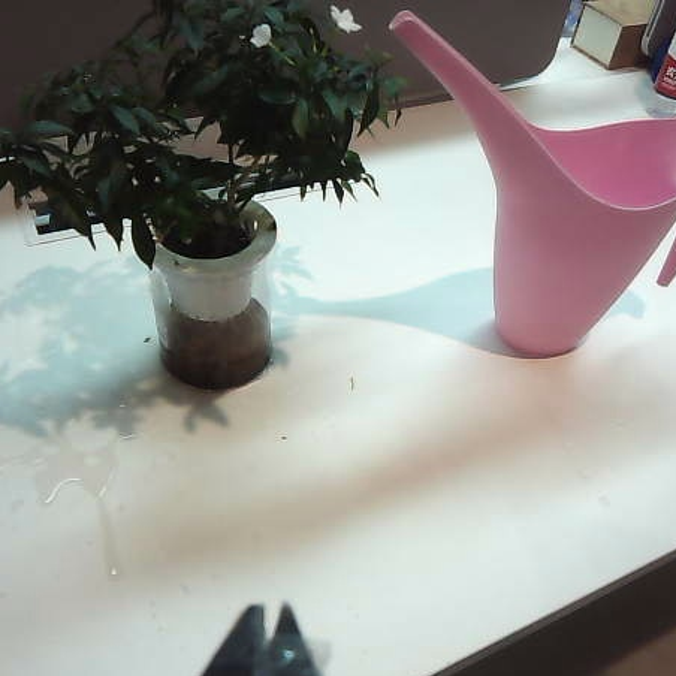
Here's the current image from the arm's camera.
Do you need to move left to be aligned with the potted plant near [252, 68]? Yes or no? Yes
What is the remaining forward travel for the fingers to reach the potted plant near [252, 68]? A rough figure will do. 39cm
As viewed from the wrist camera, by how much is the potted plant near [252, 68] above or below the gripper's line? A rough figure will do. Up 3cm
